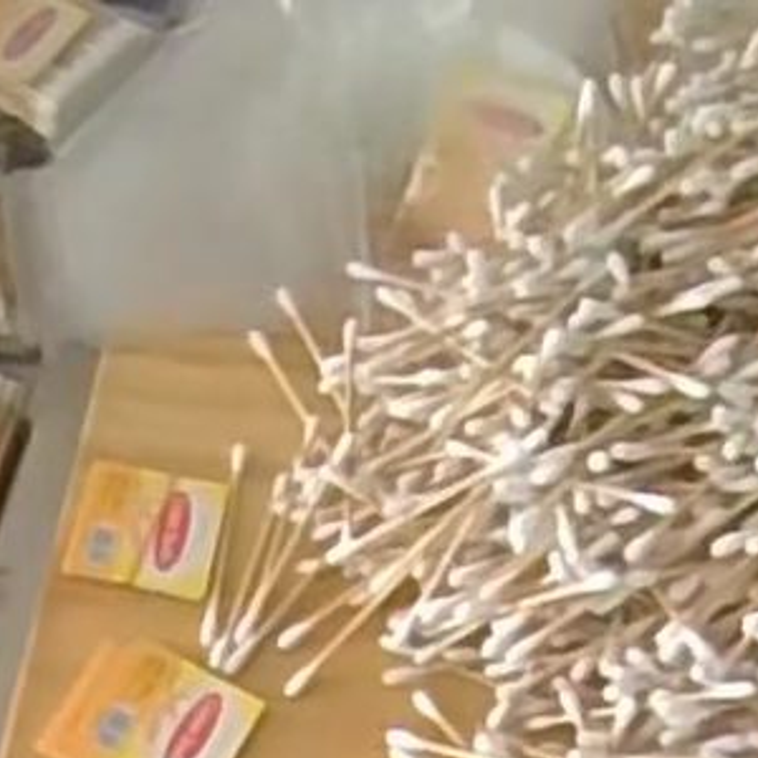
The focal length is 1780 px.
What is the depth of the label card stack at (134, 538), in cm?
55.1
